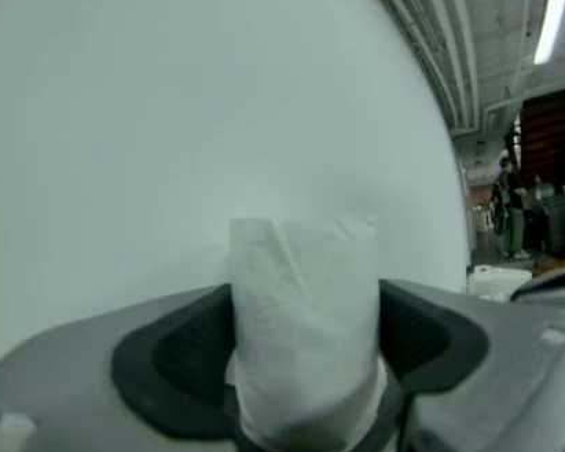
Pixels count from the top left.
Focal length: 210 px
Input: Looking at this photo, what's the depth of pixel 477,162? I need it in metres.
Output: 4.120 m
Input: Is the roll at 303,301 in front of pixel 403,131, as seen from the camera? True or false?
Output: True
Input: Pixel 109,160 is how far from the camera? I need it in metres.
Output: 0.094 m
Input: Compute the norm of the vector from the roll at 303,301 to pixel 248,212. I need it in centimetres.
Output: 8.5 cm
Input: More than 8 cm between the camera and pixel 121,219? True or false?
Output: True
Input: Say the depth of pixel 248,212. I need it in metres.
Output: 0.157 m
